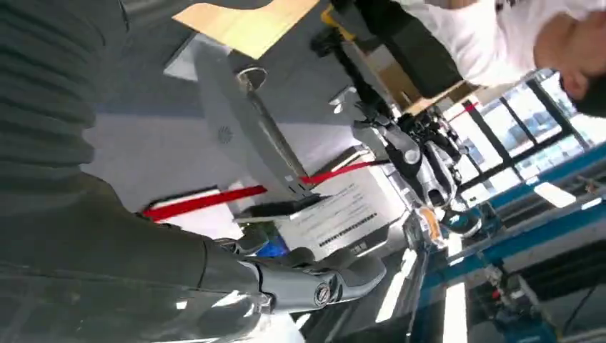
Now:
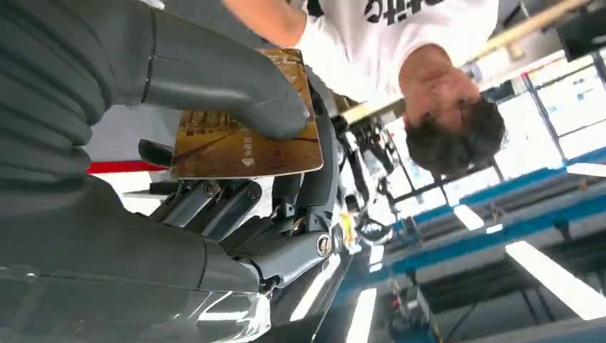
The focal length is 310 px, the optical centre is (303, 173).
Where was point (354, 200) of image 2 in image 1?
[437, 194]
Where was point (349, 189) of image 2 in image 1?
[431, 184]
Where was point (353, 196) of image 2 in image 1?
[436, 190]
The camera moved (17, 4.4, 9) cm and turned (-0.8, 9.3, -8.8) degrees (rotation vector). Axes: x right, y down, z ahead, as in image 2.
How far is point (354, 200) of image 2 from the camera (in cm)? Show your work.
Same point in image 1: (437, 194)
Lens distortion: small
With the camera's turn undone = (437, 194) rotated by (0.8, -9.3, 8.8) degrees = (377, 204)
Shift in x = 377 - 354 = 23 px
Pixels from centre = 377 - 303 = 74 px
Depth = (focal length × move right - pixels from centre × move ahead) / shift = (310 × 17 - 74 × 9) / 23 = (5270 - 666) / 23 = 4604 / 23 = 200.2 cm
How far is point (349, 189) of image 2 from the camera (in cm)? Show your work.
Same point in image 1: (431, 184)
Lens distortion: small
With the camera's turn undone = (431, 184) rotated by (0.8, -9.3, 8.8) degrees = (373, 194)
Shift in x = 373 - 349 = 24 px
Pixels from centre = 373 - 303 = 70 px
Depth = (focal length × move right - pixels from centre × move ahead) / shift = (310 × 17 - 70 × 9) / 24 = (5270 - 630) / 24 = 4640 / 24 = 193.3 cm
